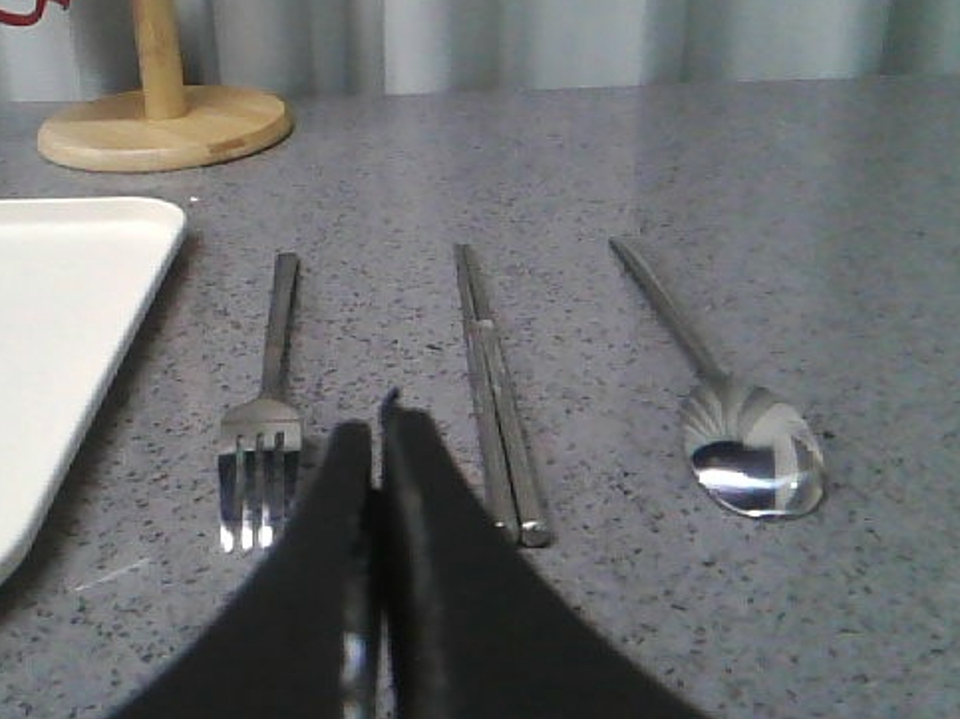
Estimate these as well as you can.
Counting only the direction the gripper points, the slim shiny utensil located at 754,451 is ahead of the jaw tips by 0.135 m.
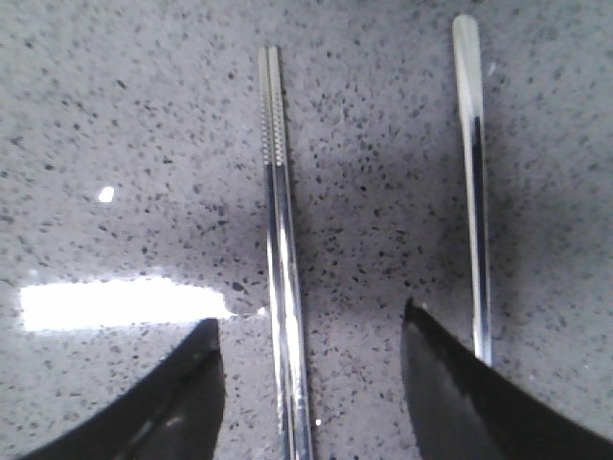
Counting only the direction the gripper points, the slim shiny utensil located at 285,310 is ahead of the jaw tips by 0.051 m.
